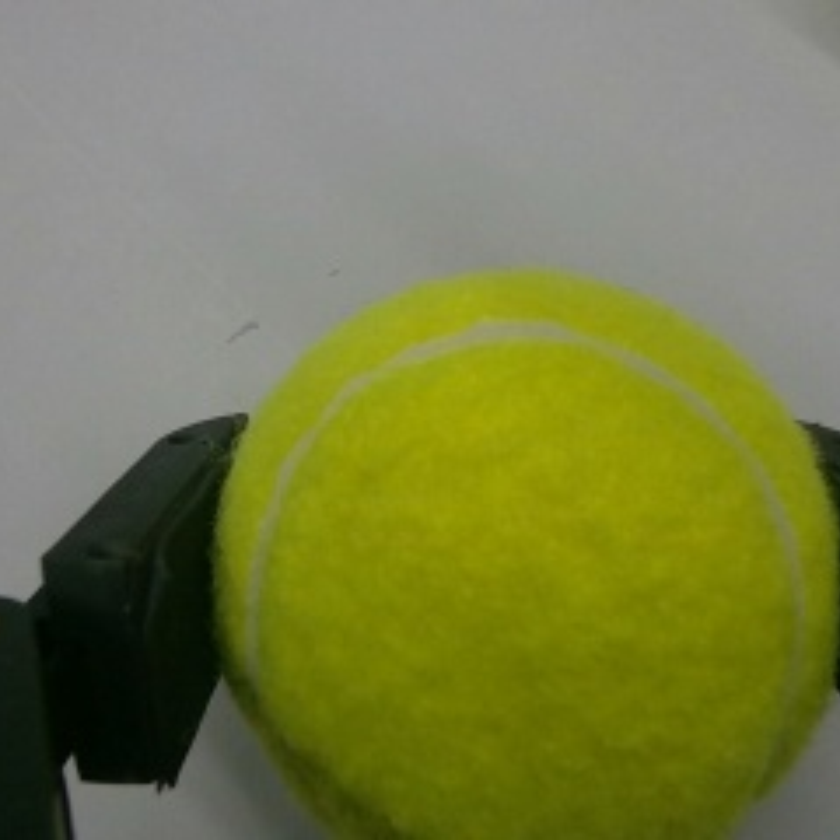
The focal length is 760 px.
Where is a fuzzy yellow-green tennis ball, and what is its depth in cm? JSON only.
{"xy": [526, 575], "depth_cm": 5.9}
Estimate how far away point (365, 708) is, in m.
0.06
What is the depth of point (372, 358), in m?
0.07
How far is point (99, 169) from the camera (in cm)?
14.6
